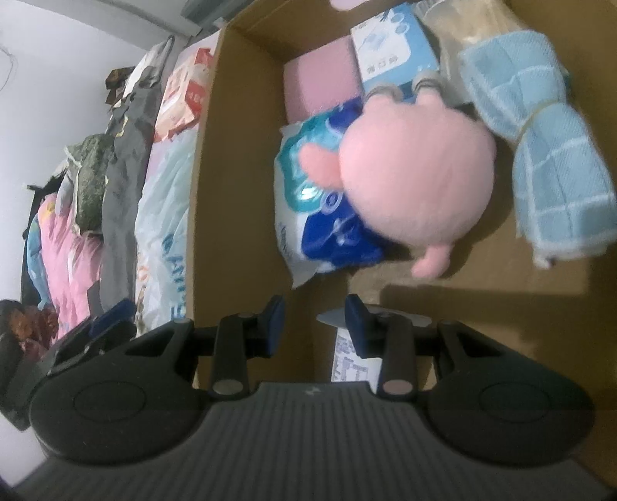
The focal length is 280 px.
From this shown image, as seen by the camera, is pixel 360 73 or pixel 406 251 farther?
pixel 360 73

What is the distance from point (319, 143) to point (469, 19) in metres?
0.17

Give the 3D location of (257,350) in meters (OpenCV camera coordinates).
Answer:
(-0.020, 0.040, 0.092)

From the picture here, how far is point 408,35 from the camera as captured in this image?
0.21m

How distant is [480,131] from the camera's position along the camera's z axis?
14.1cm

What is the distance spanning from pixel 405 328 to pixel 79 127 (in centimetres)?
307.0

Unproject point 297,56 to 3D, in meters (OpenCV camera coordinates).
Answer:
(-0.021, -0.205, 0.286)

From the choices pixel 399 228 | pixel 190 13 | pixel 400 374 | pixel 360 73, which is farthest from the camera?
pixel 190 13

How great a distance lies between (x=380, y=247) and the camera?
19.4 centimetres

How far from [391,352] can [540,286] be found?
0.473 feet

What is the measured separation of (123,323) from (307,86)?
28.4cm

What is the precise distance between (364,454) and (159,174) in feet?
0.89

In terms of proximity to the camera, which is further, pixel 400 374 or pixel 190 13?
pixel 190 13

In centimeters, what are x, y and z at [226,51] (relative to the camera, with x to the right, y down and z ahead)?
(-8.6, -17.9, 23.0)

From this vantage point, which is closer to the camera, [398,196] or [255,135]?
[398,196]

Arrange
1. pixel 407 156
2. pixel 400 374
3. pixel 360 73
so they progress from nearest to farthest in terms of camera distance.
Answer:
pixel 400 374, pixel 407 156, pixel 360 73

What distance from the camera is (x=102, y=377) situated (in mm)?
47

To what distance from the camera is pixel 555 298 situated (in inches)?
5.33

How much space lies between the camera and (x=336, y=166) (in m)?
0.16

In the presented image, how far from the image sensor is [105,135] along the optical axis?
756 millimetres

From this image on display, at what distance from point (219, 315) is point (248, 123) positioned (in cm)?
16.1

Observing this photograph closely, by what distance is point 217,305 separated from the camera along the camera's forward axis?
7.21 inches

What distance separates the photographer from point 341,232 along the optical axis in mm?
199
